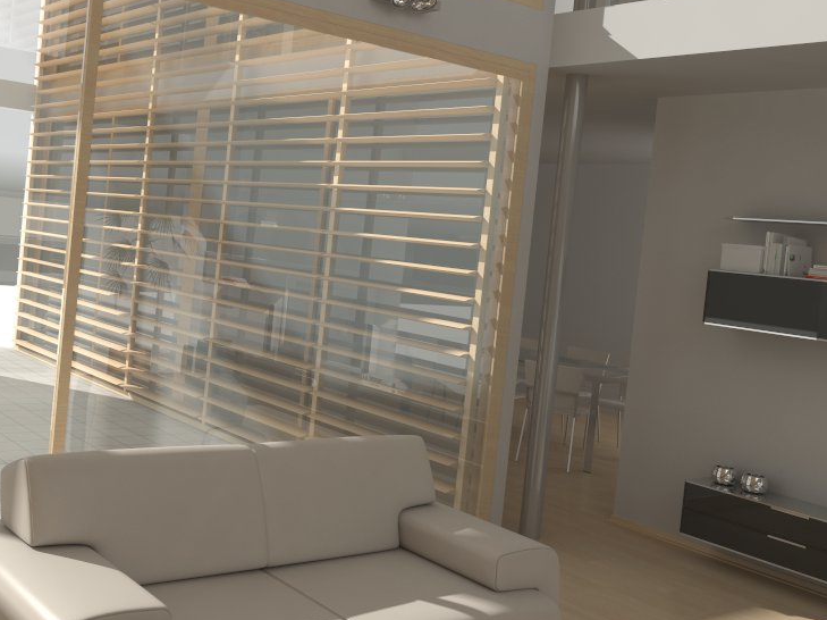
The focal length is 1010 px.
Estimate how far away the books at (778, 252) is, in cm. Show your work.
Edges: (782, 233), (777, 275)
True span ≈ 22.9 cm
Apparent span = √((782 − 777)² + (275 − 233)²) = 42 px
Distance = focal length × true span / apparent span = 1010 × 22.9 / 42 = 550.7 cm
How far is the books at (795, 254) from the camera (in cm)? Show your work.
Edges: (795, 237), (795, 276)
True span ≈ 21.3 cm
Apparent span = 276 − 237 = 39 px
Distance = focal length × true span / apparent span = 1010 × 21.3 / 39 = 551.6 cm
